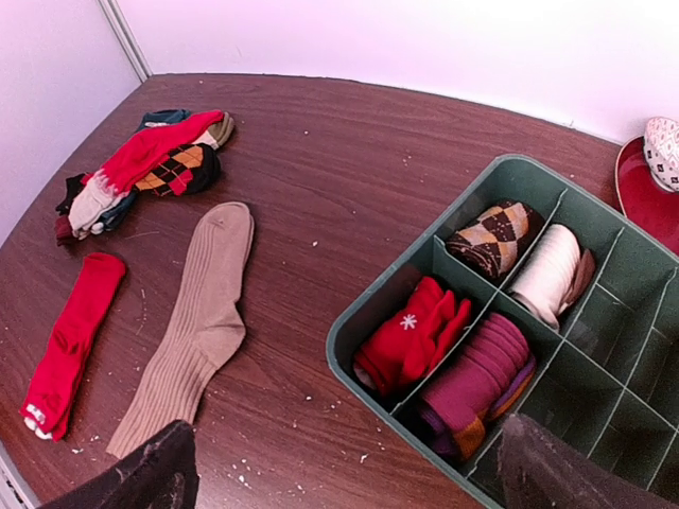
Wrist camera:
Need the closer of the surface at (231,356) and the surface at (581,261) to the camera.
The surface at (581,261)
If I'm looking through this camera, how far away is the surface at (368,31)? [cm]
44.4 centimetres
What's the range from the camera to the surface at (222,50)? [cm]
57.0 centimetres
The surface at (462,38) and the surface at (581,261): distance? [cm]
32.6 centimetres
